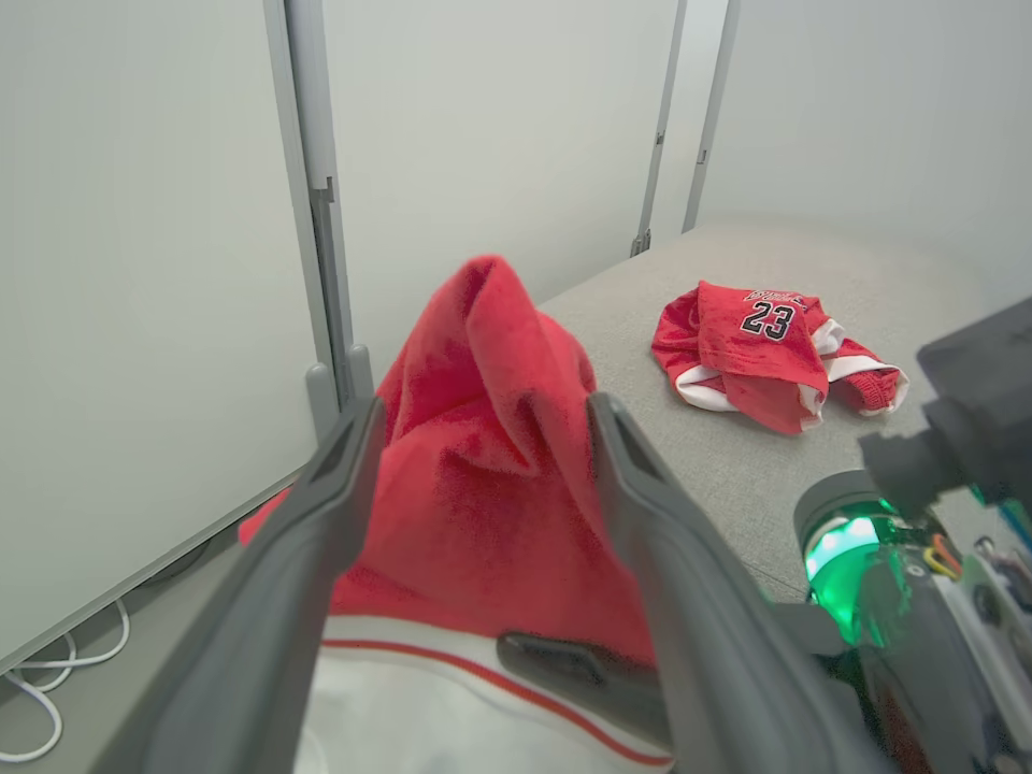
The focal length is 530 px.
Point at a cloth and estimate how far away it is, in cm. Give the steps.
Position in the image: (755, 353)
Edge pixels: (762, 423), (801, 293)
Apparent size = √((801 − 762)² + (423 − 293)²) = 136 px
True size ≈ 11.8 cm
Distance = focal length × true size ÷ apparent size = 530 × 11.8 ÷ 136 = 46.0 cm
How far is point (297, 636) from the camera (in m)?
0.06
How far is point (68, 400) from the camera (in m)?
0.53
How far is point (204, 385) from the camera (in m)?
0.66
